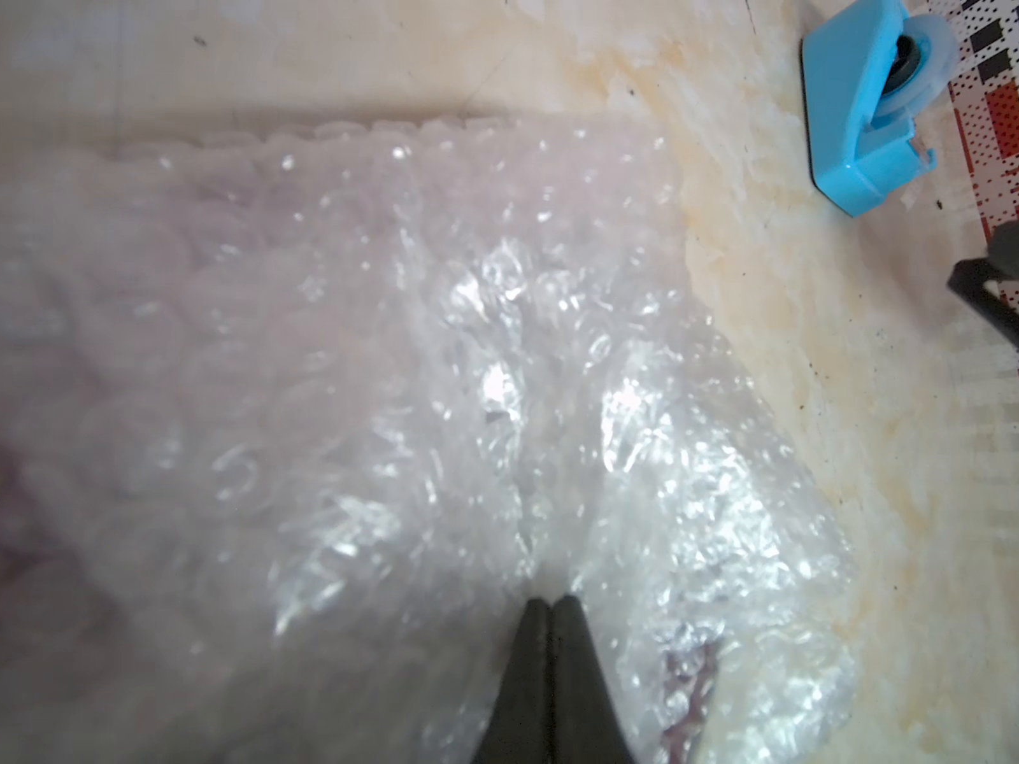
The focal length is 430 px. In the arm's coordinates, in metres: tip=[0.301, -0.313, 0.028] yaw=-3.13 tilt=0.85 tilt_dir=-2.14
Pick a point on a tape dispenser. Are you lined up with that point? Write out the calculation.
Tape dispenser: pixel (863, 114)
Where the gripper would land, going straight down: (512, 602)
Offset right in the picture ≈ 0.187 m
Offset up in the picture ≈ 0.201 m
Picture right, in the arm's axes = (cos(yaw), sin(yaw)) = (cos(-3.13), sin(-3.13)) = (-1.000, -0.012)
Picture up, in the arm's axes = (-sin(yaw), cos(yaw)) = (0.012, -1.000)
Move = offset right × picture right + offset up × picture up = 0.187 × (-1.000, -0.012) + 0.201 × (0.012, -1.000) = (-0.185, -0.203) m
Goal = tip + move = (0.301, -0.313) + (-0.185, -0.203) = (0.116, -0.516) m
Distance to move = √((-0.185)² + (-0.203)²) = 0.275 m
Lined up (within 0.02 m)? 0.275 ≥ 0.02, so no
